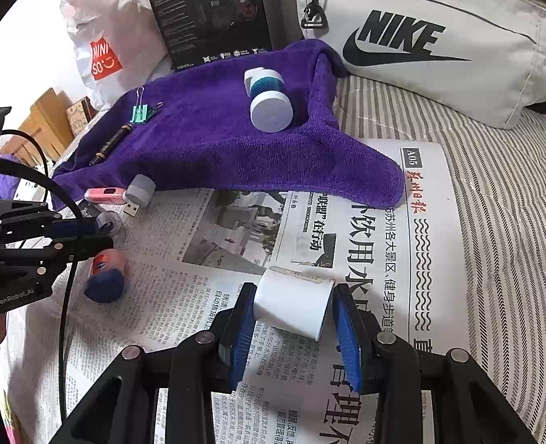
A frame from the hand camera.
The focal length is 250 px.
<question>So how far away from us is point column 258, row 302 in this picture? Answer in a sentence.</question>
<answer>The camera sees point column 258, row 302 at a depth of 10.6cm.</answer>
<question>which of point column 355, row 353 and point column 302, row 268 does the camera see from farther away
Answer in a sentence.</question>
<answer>Of point column 355, row 353 and point column 302, row 268, the one with the larger depth is point column 302, row 268.</answer>
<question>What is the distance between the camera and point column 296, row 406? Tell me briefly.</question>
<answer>Point column 296, row 406 appears at a camera distance of 9.2cm.</answer>
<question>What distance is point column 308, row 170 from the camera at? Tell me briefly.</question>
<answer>Measured from the camera, point column 308, row 170 is 15.5cm away.</answer>
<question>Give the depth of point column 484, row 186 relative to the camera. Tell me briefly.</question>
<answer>Point column 484, row 186 lies at roughly 14.0cm from the camera.</answer>
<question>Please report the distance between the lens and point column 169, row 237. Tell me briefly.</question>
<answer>Measured from the camera, point column 169, row 237 is 17.4cm away.</answer>
